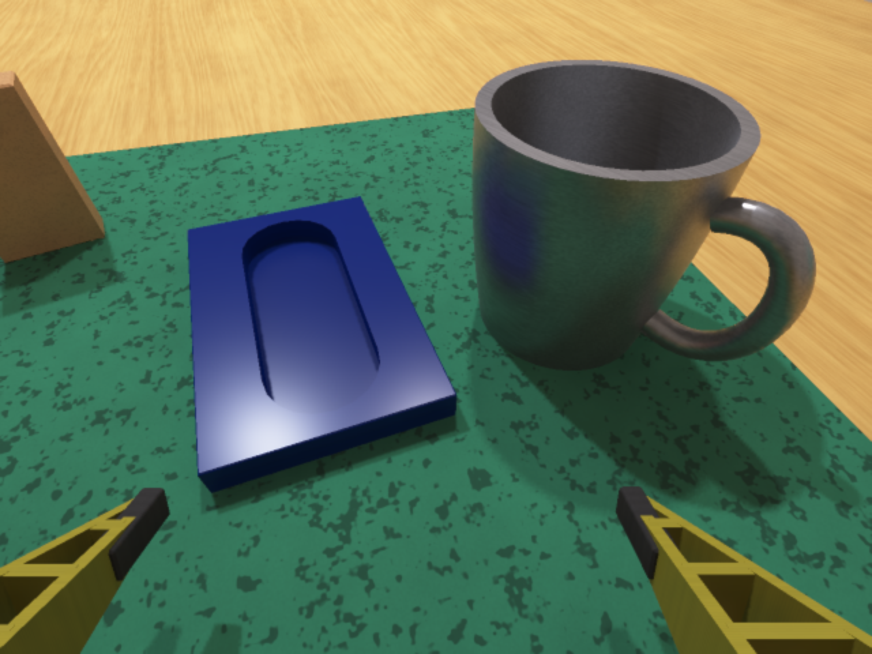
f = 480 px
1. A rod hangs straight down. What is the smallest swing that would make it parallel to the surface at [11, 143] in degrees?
0°.
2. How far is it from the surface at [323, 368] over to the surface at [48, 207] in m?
0.15 metres.
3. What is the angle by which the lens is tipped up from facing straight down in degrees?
43°.
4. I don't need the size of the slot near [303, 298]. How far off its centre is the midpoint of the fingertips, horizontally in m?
0.10 metres.
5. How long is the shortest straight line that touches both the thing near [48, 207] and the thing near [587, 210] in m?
0.17 metres.
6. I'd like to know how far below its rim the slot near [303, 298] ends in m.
0.01 metres.
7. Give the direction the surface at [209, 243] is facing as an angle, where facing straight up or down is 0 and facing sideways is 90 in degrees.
0°.
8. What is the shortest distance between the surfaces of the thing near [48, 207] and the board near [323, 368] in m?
0.05 metres.
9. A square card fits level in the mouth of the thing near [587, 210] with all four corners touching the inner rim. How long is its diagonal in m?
0.07 metres.
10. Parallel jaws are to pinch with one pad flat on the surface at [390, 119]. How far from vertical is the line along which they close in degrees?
1°.
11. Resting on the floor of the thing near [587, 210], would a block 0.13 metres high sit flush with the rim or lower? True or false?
False.
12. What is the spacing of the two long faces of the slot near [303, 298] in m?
0.04 metres.
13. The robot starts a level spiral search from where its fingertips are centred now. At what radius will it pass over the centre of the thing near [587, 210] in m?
0.11 metres.
